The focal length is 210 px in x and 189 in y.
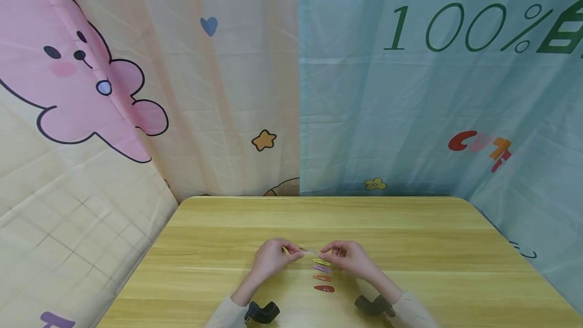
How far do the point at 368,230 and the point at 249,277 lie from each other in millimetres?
357

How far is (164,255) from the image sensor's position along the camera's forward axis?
57.9cm

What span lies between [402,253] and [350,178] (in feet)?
1.090

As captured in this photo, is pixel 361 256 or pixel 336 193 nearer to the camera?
pixel 361 256

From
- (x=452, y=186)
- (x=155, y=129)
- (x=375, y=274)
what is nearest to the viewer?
(x=375, y=274)

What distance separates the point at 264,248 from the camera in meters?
0.463

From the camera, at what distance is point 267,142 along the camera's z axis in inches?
27.35

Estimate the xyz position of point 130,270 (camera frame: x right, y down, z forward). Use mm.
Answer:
(-436, 315, 567)

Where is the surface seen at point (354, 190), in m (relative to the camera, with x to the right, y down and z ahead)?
(0.248, 0.116, 0.864)

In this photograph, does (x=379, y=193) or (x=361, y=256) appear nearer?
(x=361, y=256)

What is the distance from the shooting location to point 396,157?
2.447ft

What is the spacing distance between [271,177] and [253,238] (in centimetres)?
25.6

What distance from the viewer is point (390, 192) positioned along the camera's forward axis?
0.844 metres

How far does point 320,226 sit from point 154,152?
60.3 cm

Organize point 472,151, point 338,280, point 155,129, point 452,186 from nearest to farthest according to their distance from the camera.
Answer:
point 338,280 → point 155,129 → point 472,151 → point 452,186

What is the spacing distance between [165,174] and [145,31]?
0.482 metres

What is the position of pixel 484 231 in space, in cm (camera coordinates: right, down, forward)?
(56.0, 21.6, 61.9)

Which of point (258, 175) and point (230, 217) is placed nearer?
point (230, 217)

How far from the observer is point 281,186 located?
0.833 metres

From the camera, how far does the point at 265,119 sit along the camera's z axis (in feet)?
2.121

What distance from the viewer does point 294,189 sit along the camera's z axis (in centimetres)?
84.4

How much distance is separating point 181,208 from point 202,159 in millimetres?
202

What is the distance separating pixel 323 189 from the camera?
0.814 metres
